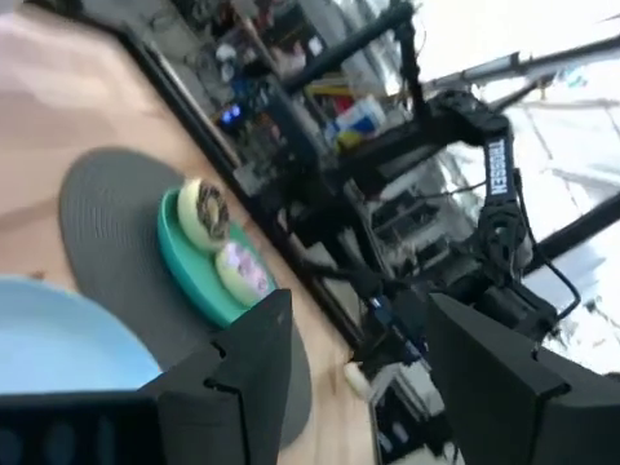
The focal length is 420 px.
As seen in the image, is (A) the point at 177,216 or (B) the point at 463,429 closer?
(B) the point at 463,429

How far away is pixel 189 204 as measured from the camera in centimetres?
48.2

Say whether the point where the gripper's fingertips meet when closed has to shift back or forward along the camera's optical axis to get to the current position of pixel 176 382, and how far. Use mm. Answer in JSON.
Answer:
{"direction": "back", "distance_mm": 48}

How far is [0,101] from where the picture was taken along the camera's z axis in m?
0.363

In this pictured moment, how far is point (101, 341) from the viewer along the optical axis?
29.3cm

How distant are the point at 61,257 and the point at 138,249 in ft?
0.283

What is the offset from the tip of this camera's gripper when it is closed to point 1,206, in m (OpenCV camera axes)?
(-0.233, -0.039, 0.194)

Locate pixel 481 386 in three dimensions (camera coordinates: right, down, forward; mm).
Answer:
(32, 29, 77)

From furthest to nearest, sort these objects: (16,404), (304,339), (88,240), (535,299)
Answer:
(304,339)
(535,299)
(88,240)
(16,404)

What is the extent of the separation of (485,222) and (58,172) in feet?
1.508

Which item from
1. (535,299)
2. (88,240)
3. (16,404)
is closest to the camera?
(16,404)

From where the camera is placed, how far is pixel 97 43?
2.003ft

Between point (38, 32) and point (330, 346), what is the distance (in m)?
0.620

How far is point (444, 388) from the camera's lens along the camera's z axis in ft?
0.302

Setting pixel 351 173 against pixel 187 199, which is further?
pixel 351 173

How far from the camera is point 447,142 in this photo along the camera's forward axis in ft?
2.210

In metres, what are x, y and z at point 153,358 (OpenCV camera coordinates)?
(-0.117, 0.094, 0.315)

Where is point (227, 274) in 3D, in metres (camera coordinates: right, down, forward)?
(-0.093, 0.048, 0.483)

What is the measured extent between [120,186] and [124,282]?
127mm

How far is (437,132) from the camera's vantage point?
2.190ft

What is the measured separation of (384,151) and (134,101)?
0.393 metres

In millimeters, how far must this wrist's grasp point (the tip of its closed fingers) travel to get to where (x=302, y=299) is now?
692

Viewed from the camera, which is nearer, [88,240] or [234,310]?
[88,240]

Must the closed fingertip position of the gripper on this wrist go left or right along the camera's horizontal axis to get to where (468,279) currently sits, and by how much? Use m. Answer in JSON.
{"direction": "right", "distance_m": 0.169}

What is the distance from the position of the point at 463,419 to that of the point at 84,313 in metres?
0.275

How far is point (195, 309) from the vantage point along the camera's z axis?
42.6 cm

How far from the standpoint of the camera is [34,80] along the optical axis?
16.54 inches
